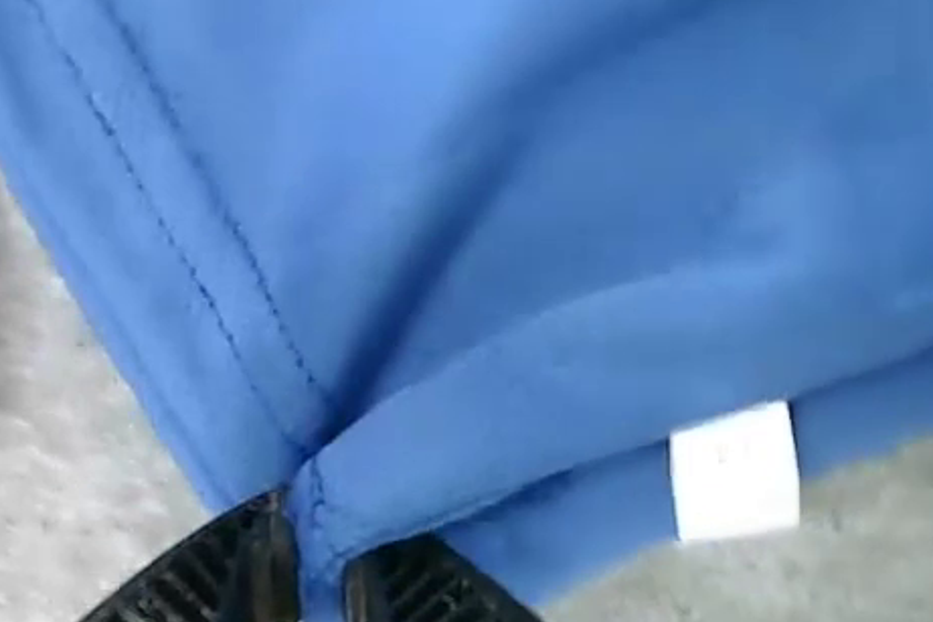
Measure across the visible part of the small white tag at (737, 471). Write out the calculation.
Actual span ≈ 1.6 cm
Edge pixels: (670, 481), (797, 464)
Span in pixels = √((797 - 670)² + (481 - 464)²) = 128 px
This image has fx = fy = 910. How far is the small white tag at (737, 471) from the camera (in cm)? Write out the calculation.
Depth = focal length · actual span / span in pixels = 910 · 1.6 / 128 = 11.4 cm
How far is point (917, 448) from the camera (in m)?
0.125
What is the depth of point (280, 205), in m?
0.117
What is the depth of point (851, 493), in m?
0.127
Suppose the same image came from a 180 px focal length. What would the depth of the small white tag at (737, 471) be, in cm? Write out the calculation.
Depth = focal length · actual span / span in pixels = 180 · 1.6 / 128 = 2.2 cm
